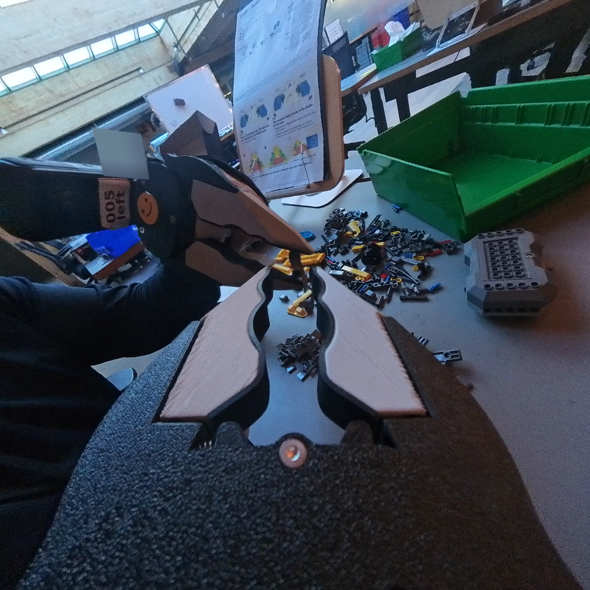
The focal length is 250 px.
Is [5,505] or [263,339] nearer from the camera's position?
[5,505]

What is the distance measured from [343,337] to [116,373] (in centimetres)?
59.9

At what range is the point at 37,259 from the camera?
3.162 metres

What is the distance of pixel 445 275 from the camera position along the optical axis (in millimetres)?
310

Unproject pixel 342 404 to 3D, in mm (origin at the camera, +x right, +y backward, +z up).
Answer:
(13, -69, -30)

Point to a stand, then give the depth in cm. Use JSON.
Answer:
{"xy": [334, 123], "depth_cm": 48.8}

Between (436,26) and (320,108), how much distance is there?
153.4cm

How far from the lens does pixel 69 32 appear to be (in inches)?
147.51

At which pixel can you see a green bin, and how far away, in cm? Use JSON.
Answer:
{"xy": [478, 166], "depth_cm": 44.2}

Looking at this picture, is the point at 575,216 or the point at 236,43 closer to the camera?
the point at 575,216

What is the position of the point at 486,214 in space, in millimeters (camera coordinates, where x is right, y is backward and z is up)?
(234, -302, 98)

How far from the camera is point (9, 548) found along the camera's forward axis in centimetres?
19.6

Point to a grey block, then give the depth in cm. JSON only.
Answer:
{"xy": [507, 274], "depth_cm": 23.4}

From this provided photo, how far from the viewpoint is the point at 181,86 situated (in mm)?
2747

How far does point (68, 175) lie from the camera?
0.491ft

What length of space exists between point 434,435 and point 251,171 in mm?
746

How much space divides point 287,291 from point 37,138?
7042 millimetres

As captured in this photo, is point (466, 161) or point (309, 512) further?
point (466, 161)

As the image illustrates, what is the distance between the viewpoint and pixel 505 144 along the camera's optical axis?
416 millimetres

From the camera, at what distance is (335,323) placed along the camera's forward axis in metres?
0.094
